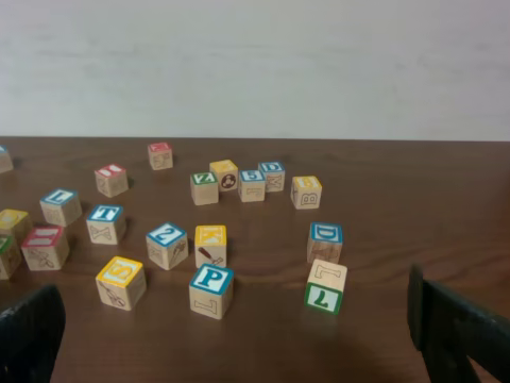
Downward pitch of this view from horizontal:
32°
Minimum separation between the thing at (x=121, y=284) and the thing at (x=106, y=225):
5.9cm
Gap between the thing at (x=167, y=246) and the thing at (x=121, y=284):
3.0cm
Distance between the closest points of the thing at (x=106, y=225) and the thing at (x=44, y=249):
2.3cm
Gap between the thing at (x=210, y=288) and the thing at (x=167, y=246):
4.3cm
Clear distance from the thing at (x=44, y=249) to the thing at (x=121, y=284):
6.3cm
